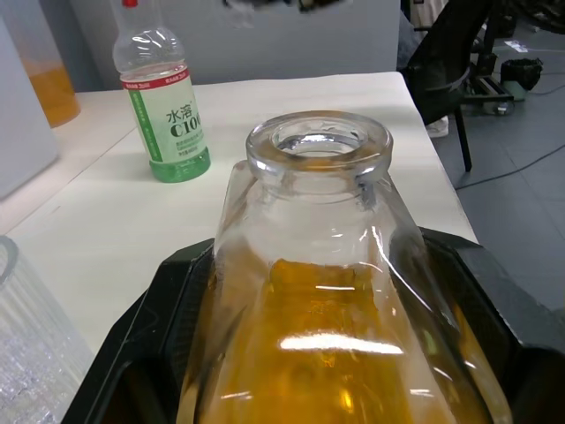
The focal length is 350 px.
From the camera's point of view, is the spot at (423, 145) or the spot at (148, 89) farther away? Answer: The spot at (423, 145).
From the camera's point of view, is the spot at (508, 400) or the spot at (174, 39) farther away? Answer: The spot at (174, 39).
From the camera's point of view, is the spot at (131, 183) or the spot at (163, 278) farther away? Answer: The spot at (131, 183).
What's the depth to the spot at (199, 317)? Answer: 7.0 centimeters.
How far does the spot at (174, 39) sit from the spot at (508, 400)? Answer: 34.1 centimeters.
